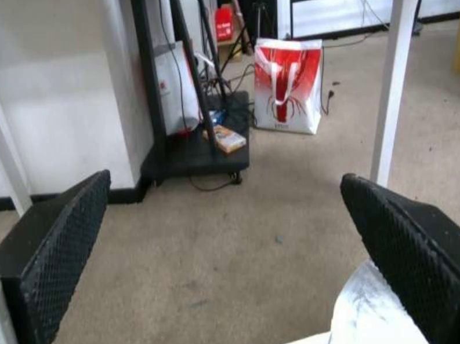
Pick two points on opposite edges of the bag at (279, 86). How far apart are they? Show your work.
Real size ≈ 27.6 cm
Endpoints: (255, 86), (320, 86)
Size in the image = 320 − 255 = 65 px
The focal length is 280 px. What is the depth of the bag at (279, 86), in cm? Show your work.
Depth = focal length × real size / size in the image = 280 × 27.6 / 65 = 118.9 cm
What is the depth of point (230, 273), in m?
0.737
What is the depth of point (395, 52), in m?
0.628
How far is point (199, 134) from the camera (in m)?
1.205
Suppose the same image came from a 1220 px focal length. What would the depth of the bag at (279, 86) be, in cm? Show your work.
Depth = focal length × real size / size in the image = 1220 × 27.6 / 65 = 518.0 cm
